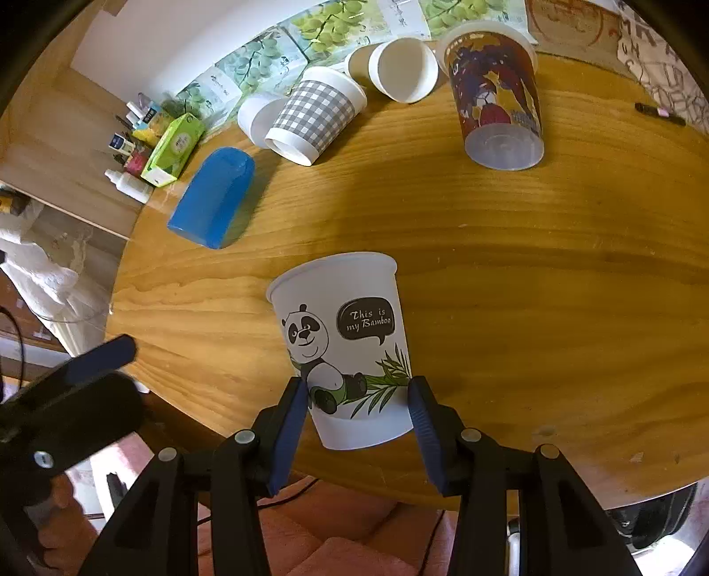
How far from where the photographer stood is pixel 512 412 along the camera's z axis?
0.424 ft

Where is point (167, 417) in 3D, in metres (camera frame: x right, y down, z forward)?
(-1.196, 0.657, 1.343)

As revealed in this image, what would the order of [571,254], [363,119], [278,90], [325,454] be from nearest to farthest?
1. [571,254]
2. [325,454]
3. [363,119]
4. [278,90]

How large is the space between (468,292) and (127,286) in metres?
0.536

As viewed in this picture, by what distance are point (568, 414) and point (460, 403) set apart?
6.9 centimetres

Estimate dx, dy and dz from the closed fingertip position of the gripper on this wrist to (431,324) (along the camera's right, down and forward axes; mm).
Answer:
(43, -30, 30)

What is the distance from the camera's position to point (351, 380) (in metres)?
0.111

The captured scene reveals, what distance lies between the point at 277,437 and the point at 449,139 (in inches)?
9.04

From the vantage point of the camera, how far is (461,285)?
0.513 ft

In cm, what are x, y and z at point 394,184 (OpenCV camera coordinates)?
(2.8, -9.6, 19.0)

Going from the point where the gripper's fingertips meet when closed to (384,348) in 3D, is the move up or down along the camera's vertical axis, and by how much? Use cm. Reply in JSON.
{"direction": "up", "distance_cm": 2.2}

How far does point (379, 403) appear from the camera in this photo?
0.112 meters

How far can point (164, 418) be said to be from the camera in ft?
4.447

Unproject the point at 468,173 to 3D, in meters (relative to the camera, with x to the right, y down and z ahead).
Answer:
(0.080, -0.101, 0.169)

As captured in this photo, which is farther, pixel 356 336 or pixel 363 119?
pixel 363 119

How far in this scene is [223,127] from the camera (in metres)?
0.351

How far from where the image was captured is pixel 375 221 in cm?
18.9

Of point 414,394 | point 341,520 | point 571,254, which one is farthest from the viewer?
point 341,520

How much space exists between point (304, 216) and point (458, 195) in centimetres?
12.4

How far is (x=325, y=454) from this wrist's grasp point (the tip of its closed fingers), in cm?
7.3

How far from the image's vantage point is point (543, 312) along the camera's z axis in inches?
5.26

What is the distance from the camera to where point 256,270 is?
22.5 centimetres

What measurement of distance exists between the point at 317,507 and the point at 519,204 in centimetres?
34.5

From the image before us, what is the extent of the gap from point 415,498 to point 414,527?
0.674 feet

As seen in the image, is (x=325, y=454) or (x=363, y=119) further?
(x=363, y=119)

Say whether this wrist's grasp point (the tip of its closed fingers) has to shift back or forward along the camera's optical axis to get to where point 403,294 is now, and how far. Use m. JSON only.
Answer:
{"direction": "forward", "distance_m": 0.040}

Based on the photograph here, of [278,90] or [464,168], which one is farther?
[278,90]
